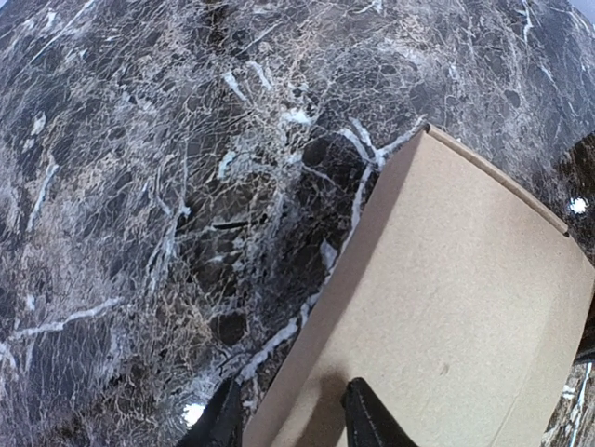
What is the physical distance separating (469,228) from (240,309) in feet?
0.35

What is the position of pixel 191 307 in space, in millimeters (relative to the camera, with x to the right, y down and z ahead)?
(-47, 39, 144)

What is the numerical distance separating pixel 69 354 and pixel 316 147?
6.84 inches

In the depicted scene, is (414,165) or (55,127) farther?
(55,127)

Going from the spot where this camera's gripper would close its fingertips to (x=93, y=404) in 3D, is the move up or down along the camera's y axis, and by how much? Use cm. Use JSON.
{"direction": "down", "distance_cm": 4.1}

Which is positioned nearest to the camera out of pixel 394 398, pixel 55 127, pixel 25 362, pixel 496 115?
pixel 394 398

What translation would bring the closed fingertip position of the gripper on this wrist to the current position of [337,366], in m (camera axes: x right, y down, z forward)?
(0.012, -0.010, 0.000)

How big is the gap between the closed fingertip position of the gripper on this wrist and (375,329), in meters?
0.03

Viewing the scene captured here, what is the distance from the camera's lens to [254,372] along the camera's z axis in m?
0.14

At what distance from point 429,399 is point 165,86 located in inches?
7.84

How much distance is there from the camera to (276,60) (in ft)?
0.56

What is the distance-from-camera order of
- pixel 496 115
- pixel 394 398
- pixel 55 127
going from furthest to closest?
pixel 496 115 > pixel 55 127 > pixel 394 398

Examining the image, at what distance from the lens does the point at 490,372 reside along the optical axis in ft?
0.32

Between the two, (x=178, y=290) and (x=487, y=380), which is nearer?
(x=487, y=380)

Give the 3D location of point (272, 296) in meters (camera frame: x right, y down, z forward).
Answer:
(-0.008, 0.034, 0.148)

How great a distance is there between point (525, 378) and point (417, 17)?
24.0 centimetres

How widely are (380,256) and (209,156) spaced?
10.1cm

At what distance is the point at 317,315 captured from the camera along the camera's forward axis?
131 millimetres

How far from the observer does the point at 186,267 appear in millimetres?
147

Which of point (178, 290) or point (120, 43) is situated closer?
point (178, 290)

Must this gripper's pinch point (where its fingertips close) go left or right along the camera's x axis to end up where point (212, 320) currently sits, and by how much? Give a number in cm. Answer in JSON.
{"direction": "left", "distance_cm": 3.9}

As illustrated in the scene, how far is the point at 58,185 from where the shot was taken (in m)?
0.15

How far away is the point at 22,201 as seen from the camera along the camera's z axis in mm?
144

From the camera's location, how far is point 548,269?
110 millimetres

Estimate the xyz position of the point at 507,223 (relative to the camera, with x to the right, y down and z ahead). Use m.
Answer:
(0.090, 0.000, 0.111)

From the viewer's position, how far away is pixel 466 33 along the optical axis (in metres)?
0.20

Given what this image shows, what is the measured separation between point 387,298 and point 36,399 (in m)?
0.20
